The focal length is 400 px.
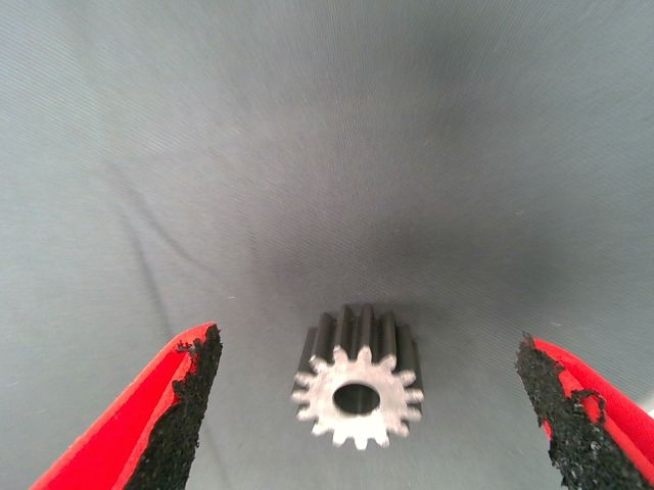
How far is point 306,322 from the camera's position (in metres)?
0.151

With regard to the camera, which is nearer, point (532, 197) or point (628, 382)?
point (532, 197)

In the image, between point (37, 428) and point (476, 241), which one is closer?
point (476, 241)

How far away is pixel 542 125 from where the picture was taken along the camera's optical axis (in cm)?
11.6

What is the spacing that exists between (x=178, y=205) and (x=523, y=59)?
0.380ft

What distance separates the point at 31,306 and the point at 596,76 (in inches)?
8.49

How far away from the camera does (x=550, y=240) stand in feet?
0.425

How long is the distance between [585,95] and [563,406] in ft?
0.283

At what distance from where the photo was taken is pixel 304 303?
0.147 m

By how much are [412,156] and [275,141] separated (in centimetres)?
4.3

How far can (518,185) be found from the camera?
12.4 centimetres

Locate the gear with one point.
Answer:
(357, 394)

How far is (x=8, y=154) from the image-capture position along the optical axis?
135 millimetres

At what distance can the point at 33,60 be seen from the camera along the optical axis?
122mm

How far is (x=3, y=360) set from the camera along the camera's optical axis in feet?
0.574

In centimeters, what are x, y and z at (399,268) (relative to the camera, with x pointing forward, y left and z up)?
(13.8, -2.2, -0.6)

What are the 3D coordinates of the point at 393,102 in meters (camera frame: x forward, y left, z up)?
(0.117, -0.018, 0.044)
